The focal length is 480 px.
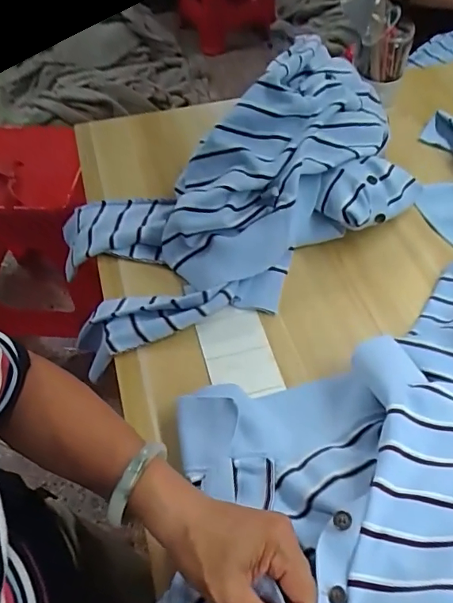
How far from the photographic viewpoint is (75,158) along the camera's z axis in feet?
3.44

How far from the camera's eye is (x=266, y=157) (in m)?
0.57

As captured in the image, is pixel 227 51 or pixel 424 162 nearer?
pixel 424 162

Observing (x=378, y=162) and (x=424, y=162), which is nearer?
(x=378, y=162)

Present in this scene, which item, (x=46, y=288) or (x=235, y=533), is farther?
(x=46, y=288)

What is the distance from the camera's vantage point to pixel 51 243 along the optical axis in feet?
3.41

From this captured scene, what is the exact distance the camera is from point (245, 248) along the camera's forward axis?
1.840 ft

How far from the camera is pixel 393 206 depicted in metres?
0.62

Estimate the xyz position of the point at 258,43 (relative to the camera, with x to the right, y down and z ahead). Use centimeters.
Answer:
(14.0, -112.5, 208.8)

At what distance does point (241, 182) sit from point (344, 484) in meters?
0.34

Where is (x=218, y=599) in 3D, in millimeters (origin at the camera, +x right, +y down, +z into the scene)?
(-5, 189, 303)

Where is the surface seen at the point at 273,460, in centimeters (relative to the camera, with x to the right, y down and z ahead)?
(4.3, 14.3, 43.2)

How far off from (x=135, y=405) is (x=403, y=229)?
1.355 ft

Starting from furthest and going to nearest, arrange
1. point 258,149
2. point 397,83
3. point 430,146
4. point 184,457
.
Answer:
point 397,83, point 430,146, point 258,149, point 184,457

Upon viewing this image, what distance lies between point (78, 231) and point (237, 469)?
1.264 ft

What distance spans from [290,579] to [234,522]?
49 mm

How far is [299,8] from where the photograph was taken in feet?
6.97

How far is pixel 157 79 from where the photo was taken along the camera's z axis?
191.9 centimetres

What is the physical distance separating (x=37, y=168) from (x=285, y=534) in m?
0.96

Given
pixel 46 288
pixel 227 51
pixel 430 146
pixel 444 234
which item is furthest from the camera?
pixel 227 51

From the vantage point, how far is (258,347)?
54.3cm

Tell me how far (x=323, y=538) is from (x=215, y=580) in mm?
89

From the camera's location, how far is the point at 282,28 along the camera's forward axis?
2061 mm
